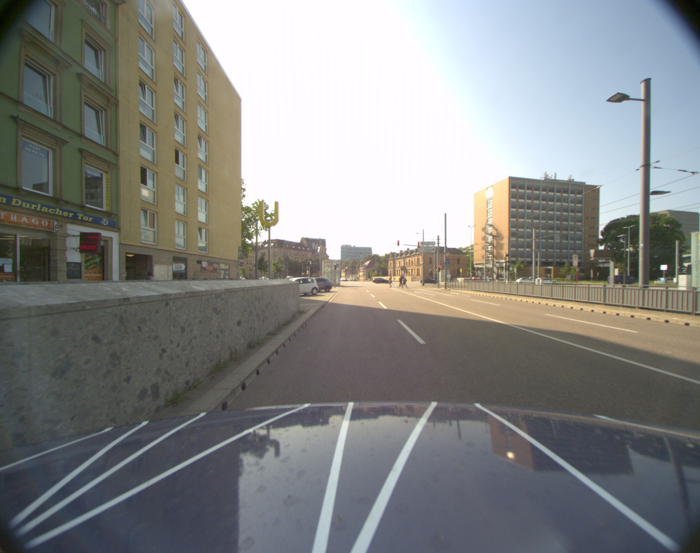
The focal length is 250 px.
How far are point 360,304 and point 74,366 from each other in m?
12.6

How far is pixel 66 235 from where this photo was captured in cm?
1146

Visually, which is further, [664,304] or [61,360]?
[664,304]

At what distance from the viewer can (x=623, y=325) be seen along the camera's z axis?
8294mm

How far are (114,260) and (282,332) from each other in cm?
1356

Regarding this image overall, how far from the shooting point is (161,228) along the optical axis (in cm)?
1694

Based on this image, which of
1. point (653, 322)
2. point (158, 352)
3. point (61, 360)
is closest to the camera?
point (61, 360)

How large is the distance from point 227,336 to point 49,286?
1344 cm

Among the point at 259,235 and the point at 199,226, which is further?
the point at 259,235

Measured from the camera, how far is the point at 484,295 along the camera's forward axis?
19640 millimetres

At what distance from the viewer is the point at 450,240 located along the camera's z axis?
29414 mm

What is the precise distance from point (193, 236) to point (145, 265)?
181 inches

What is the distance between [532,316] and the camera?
9830mm

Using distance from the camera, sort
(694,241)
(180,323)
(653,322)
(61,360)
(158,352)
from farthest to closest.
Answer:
(694,241) > (653,322) > (180,323) > (158,352) > (61,360)

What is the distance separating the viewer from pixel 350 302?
15586 mm

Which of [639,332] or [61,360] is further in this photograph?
[639,332]

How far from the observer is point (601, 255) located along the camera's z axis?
2044 centimetres

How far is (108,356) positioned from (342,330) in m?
5.77

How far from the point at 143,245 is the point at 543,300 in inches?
964

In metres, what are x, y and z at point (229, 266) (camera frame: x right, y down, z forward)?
(-13.22, -1.43, 26.72)

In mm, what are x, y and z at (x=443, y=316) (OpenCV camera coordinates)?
(3541, 1440, 9489)

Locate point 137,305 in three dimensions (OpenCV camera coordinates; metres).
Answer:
(-2.31, 0.28, 2.65)

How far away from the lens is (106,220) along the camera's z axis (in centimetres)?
1335
